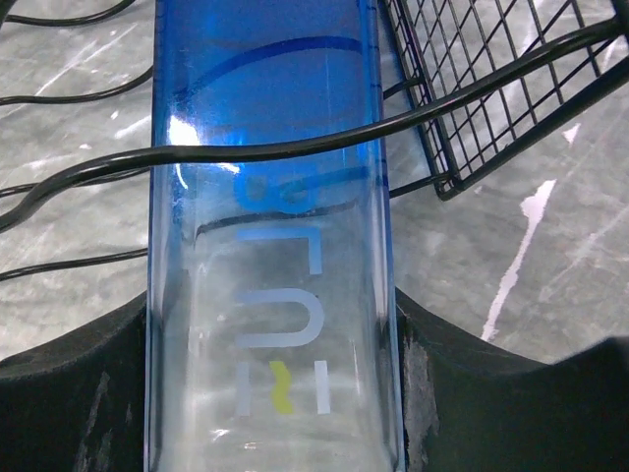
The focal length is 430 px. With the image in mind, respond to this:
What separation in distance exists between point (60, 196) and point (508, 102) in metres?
0.214

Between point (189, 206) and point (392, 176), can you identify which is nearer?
point (189, 206)

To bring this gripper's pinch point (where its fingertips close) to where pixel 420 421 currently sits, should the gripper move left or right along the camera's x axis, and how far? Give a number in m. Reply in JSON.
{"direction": "right", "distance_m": 0.033}

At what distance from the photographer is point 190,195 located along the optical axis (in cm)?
10.7

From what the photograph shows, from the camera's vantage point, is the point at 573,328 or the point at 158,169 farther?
the point at 573,328

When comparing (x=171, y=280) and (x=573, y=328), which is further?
(x=573, y=328)

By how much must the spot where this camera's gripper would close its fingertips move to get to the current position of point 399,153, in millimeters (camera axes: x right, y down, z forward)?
(50, -56, 49)

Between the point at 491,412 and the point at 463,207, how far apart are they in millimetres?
150

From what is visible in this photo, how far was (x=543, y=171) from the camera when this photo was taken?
0.644 ft

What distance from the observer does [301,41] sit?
0.118m

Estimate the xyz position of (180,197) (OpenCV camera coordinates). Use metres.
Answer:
(-0.034, -0.010, 0.107)

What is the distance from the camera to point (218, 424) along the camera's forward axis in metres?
0.098

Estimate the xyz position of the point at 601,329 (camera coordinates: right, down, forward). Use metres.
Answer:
(0.125, 0.041, 0.189)

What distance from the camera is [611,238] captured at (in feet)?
0.633

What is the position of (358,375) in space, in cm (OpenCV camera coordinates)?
(1.0, 3.4, 10.3)

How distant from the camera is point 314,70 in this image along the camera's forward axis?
11.7 centimetres

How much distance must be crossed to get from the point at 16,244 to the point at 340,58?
17.6 centimetres

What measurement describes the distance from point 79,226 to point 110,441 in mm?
142

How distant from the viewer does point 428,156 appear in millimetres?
196

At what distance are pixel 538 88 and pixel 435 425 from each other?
0.179 metres

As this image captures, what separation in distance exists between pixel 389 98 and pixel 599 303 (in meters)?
0.130

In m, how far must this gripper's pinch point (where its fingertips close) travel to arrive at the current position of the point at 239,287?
0.045

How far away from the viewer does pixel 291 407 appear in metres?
0.100

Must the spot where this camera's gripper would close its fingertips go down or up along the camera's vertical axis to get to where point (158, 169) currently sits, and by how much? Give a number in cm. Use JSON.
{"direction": "up", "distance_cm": 3.5}

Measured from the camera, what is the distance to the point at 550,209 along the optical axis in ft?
0.638
